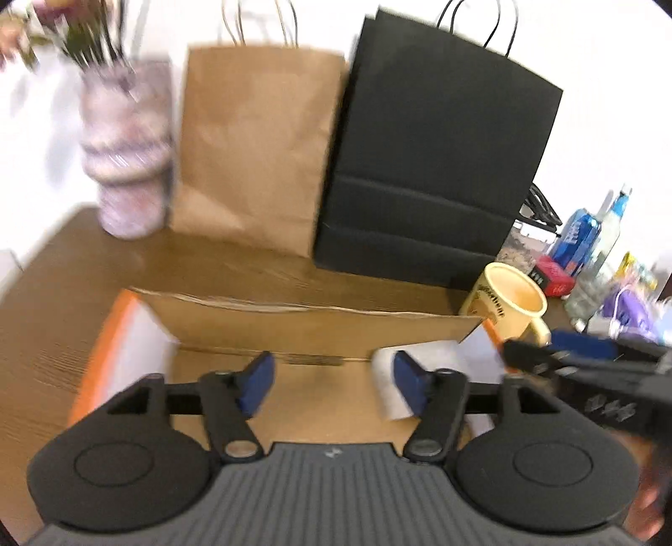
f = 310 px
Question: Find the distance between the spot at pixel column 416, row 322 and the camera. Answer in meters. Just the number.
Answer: 0.252

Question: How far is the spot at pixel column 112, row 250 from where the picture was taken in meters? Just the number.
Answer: 0.329

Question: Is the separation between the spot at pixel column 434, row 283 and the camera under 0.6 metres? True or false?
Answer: true

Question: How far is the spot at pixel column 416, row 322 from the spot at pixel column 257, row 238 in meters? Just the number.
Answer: 0.251

